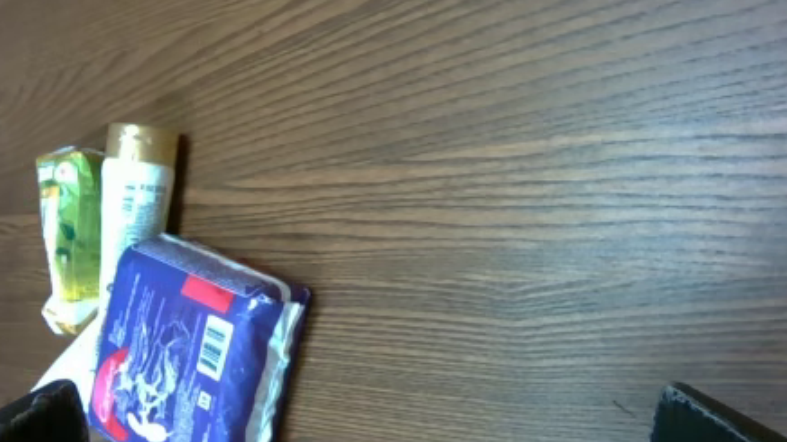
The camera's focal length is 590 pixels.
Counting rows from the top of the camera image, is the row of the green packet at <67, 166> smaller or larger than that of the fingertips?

Smaller

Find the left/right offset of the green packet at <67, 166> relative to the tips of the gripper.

21.8 centimeters to the left

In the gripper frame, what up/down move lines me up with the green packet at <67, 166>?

8.3 centimeters down

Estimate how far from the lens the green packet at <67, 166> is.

Approximately 42.4 centimeters

